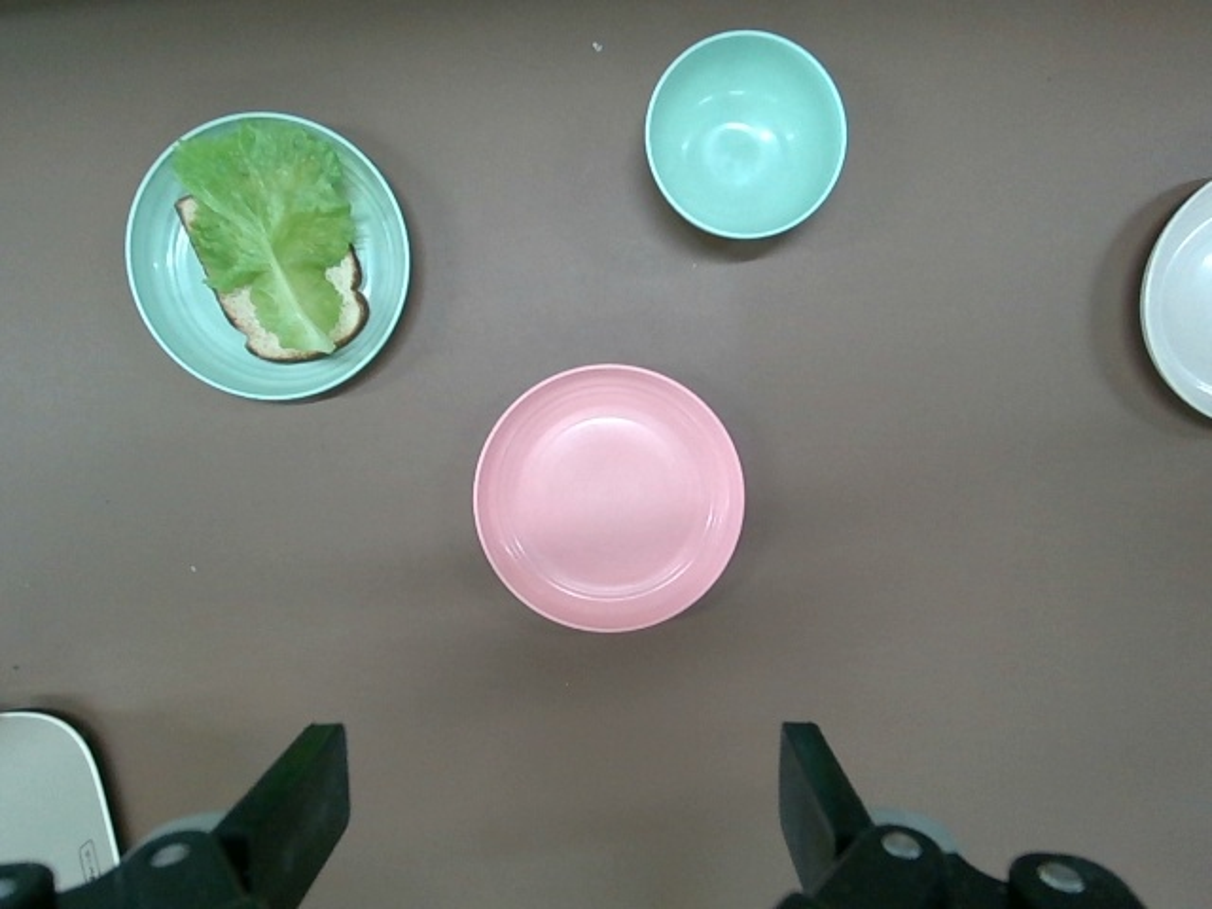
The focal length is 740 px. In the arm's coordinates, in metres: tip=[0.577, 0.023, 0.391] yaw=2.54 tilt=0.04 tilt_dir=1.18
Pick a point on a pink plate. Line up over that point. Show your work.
Pink plate: at (608, 474)
Where the gripper would land: (594, 479)
Offset right in the image ≈ 0.011 m
Offset up in the image ≈ 0.004 m
Image right, in the arm's axes = (cos(yaw), sin(yaw)) = (cos(2.54), sin(2.54)) = (-0.824, 0.566)
Image up, in the arm's axes = (-sin(yaw), cos(yaw)) = (-0.566, -0.824)
Move = offset right × image right + offset up × image up = 0.011 × (-0.824, 0.566) + 0.004 × (-0.566, -0.824) = (-0.011, 0.003) m
New position = tip + move = (0.577, 0.023) + (-0.011, 0.003) = (0.566, 0.026) m
Length of the move = √((-0.011)² + 0.003²) = 0.011 m
Lined up already (within 0.02 m)? 0.011 < 0.02, so yes
